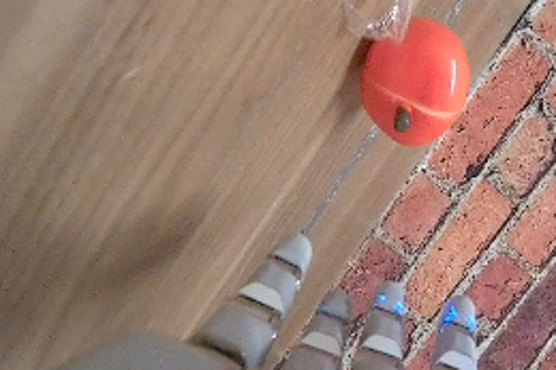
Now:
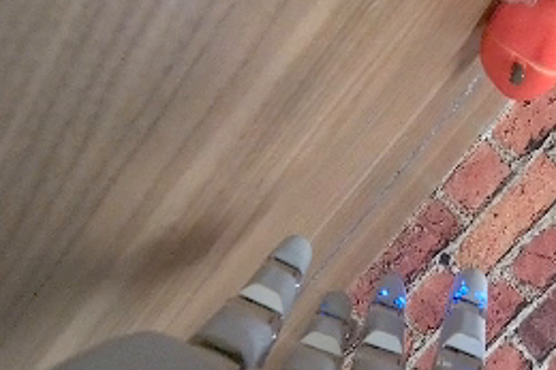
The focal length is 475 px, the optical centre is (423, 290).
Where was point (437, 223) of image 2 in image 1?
[379, 263]
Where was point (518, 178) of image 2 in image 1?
[460, 208]
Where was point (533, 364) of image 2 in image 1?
out of view
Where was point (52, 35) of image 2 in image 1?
out of view
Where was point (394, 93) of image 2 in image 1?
[243, 160]
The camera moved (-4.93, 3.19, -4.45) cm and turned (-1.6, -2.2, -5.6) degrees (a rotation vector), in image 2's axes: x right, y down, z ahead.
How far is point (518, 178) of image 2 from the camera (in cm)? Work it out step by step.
Same point in image 1: (460, 208)
Lens distortion: small, but non-square pixels can throw off triangulation
Depth ≈ 64.8 cm
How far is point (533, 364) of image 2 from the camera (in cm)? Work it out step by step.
Same point in image 1: out of view, so can't triangulate
Depth ≈ 67.9 cm
